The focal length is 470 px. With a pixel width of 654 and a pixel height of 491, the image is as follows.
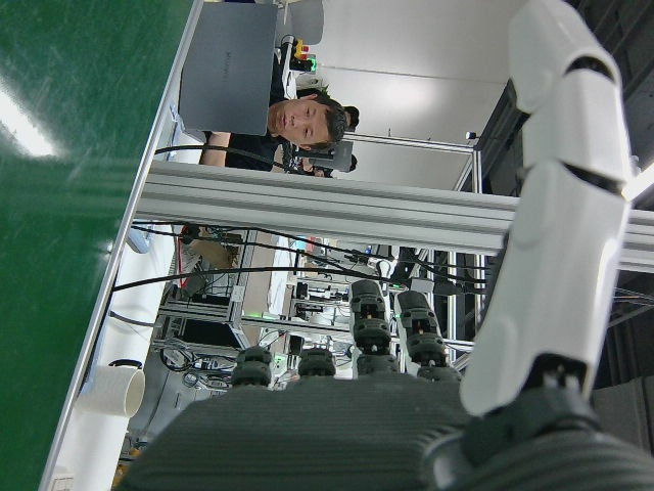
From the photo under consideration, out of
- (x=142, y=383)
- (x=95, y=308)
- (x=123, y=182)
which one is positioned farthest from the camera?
(x=142, y=383)

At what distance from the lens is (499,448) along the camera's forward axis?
0.08 meters

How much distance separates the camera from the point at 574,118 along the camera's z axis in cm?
7.9

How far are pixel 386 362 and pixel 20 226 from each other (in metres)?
0.19

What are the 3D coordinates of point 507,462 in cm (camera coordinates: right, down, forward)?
(2.7, 3.2, 7.0)

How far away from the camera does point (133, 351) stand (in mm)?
1026

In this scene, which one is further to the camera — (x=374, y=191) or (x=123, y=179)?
(x=374, y=191)

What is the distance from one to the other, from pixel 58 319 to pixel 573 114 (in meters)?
0.28

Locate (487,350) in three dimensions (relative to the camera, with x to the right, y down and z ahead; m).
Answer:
(0.026, 0.017, 0.079)

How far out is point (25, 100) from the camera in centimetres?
22.1

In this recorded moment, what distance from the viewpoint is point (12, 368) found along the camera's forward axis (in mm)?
232

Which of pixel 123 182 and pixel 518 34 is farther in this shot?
pixel 123 182

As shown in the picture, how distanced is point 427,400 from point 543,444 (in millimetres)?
32

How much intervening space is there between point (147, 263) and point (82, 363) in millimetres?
807

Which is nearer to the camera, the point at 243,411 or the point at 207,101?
the point at 243,411

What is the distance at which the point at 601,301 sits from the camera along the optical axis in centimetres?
7.1

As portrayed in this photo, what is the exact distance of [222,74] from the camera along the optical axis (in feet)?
3.70

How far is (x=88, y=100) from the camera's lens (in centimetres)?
27.4

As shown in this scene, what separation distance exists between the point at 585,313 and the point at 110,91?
30.6 cm

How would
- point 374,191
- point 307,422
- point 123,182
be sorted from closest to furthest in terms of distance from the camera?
point 307,422
point 123,182
point 374,191

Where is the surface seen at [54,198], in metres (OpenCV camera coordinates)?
(-0.146, -0.027, 0.252)

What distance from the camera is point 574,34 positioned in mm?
87

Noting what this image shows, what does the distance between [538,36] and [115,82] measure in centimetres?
28.4
